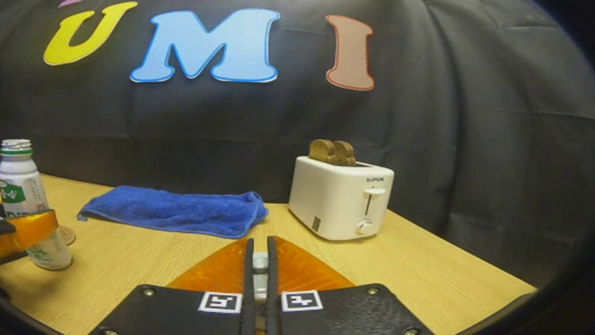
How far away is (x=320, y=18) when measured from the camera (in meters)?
0.495

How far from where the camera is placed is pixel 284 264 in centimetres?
10.6

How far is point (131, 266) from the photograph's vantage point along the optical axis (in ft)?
0.654

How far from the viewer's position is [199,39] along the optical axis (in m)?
0.415

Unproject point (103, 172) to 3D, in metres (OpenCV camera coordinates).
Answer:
(-0.509, 0.017, 0.424)

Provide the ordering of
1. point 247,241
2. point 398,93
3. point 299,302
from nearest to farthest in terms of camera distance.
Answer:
1. point 299,302
2. point 247,241
3. point 398,93

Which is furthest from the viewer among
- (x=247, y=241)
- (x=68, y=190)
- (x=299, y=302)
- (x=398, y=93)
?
(x=398, y=93)

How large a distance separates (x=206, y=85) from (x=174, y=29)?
0.212 meters

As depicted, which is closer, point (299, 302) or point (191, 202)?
point (299, 302)

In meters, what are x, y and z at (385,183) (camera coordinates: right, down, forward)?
(0.175, 0.035, 0.407)

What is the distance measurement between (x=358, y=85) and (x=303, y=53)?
18.0cm

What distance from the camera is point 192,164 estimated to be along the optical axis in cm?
48.3

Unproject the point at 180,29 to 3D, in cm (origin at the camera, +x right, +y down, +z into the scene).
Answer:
(-26.3, -40.4, 39.1)

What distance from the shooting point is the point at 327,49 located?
1.700ft

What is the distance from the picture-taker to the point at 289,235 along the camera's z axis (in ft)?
1.346

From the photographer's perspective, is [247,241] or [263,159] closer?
[247,241]

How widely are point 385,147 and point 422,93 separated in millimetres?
255

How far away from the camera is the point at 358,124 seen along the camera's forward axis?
1.918 ft

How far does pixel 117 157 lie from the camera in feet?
1.394

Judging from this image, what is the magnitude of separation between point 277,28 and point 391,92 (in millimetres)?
388

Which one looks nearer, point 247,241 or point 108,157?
point 247,241

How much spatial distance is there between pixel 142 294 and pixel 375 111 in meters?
0.656

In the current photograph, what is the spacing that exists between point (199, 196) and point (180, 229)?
0.384ft
